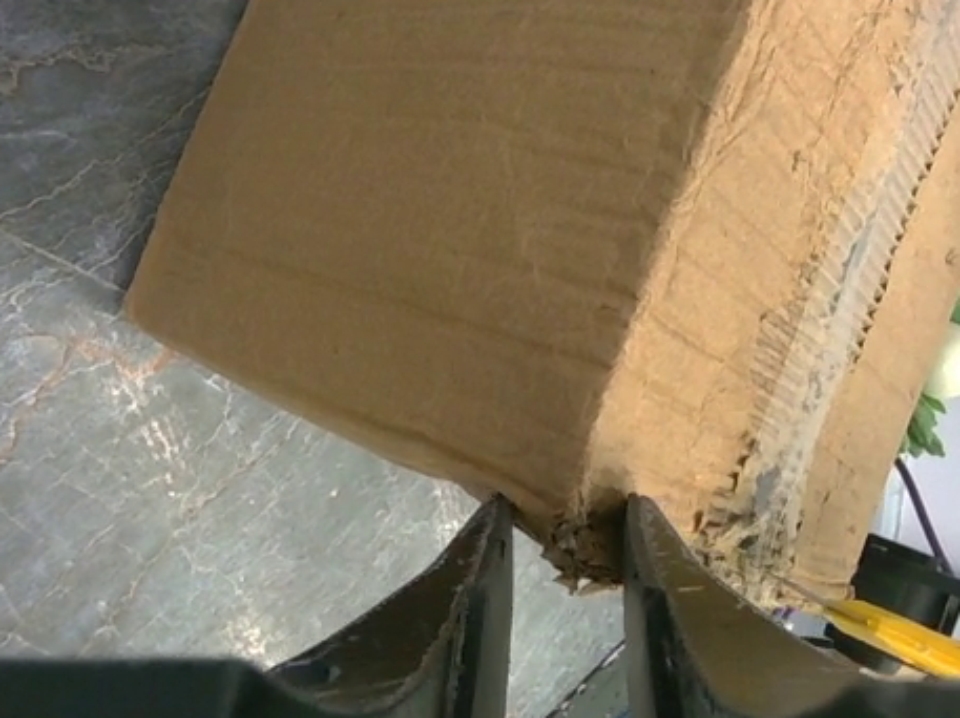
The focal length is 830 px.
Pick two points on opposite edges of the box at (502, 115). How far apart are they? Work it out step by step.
Real span ~ 22.8 cm
Edges: (243, 17), (958, 288)
Span in pixels = sqrt((958 - 243)**2 + (288 - 17)**2) = 765 px
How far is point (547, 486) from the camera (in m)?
0.141
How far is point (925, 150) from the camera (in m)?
0.216
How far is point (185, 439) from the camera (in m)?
0.262
